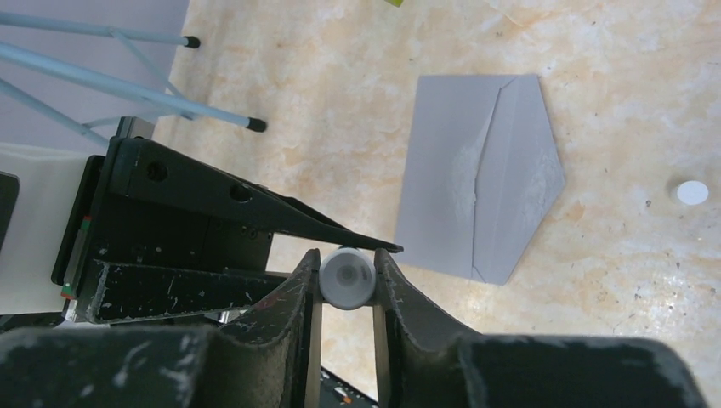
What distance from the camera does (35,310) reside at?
0.13m

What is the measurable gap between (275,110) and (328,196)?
6.27 inches

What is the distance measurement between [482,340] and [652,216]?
0.38 meters

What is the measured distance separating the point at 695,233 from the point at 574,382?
15.16 inches

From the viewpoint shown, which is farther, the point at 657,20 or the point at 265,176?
the point at 265,176

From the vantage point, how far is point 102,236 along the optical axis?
13.0 cm

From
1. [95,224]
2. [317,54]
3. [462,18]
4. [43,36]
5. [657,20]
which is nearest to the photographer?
[95,224]

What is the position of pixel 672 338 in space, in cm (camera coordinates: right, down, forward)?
(26.6, 11.3, 31.1)

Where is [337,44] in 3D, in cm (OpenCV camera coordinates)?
(-3.1, -21.7, 49.1)

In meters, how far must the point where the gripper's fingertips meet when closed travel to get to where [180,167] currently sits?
0.07

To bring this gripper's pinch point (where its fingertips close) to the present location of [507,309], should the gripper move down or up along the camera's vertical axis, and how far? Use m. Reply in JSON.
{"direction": "down", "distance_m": 0.085}

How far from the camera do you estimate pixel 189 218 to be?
162mm

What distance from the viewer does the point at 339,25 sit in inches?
19.41

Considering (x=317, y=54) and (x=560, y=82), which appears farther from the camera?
(x=317, y=54)

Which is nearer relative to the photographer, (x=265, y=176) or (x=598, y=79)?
(x=598, y=79)

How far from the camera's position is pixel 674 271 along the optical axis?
0.31 meters

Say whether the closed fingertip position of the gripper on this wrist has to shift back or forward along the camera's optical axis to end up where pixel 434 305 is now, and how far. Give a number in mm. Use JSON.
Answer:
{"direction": "back", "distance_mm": 63}

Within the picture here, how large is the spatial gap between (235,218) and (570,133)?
1.115ft

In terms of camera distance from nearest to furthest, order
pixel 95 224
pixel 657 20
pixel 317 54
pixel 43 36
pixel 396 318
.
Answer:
pixel 396 318 < pixel 95 224 < pixel 657 20 < pixel 317 54 < pixel 43 36

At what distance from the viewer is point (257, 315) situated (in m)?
0.08

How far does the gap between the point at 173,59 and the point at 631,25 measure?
674 mm

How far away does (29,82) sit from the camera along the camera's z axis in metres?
0.55

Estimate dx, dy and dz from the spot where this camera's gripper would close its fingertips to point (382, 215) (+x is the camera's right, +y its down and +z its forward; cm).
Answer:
(3.0, -1.0, 29.6)

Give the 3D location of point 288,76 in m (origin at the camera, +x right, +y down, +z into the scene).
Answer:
(-0.104, -0.186, 0.527)

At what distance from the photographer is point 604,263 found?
0.34 m

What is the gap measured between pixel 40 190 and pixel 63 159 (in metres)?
0.01

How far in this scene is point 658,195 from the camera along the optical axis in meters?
0.32
